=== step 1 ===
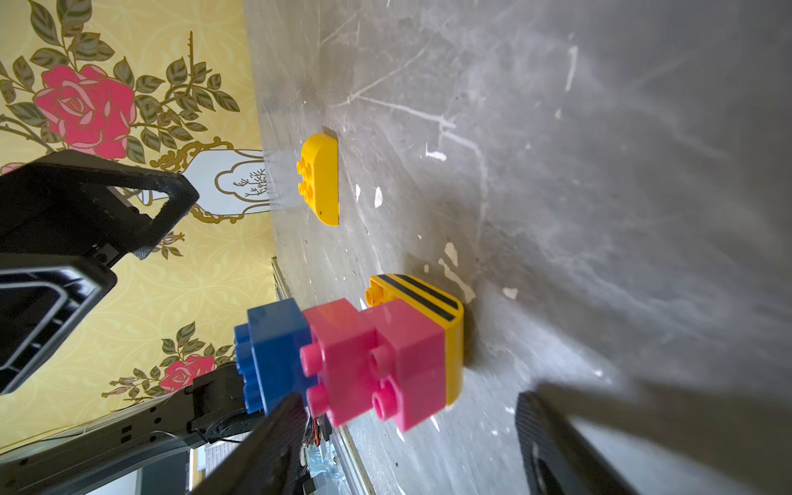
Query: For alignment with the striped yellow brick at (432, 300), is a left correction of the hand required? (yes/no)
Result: no
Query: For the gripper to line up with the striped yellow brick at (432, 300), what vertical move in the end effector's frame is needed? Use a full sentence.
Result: On the wrist cam picture, the striped yellow brick at (432, 300) is away from where the fingers aim, vertically, by 1.8 centimeters up.
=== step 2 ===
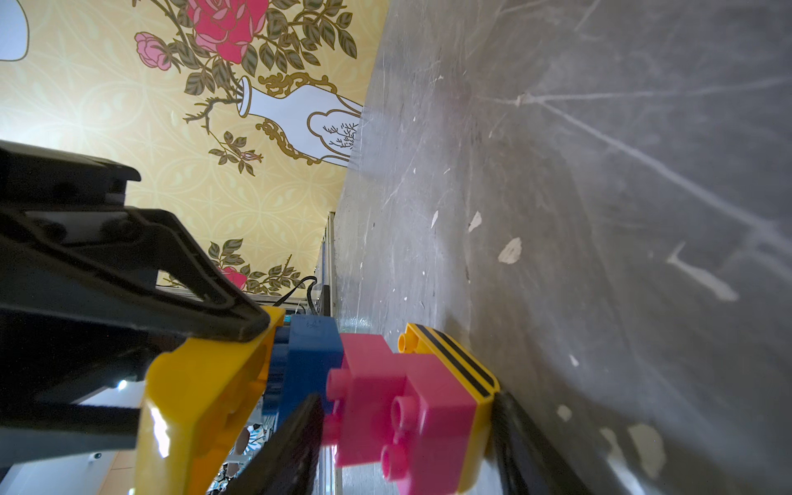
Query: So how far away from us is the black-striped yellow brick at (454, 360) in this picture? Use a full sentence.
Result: The z-distance from the camera to the black-striped yellow brick at (454, 360) is 11.5 centimeters.
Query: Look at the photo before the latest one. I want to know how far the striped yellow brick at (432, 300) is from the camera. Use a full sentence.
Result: The striped yellow brick at (432, 300) appears at a camera distance of 11.7 centimeters.
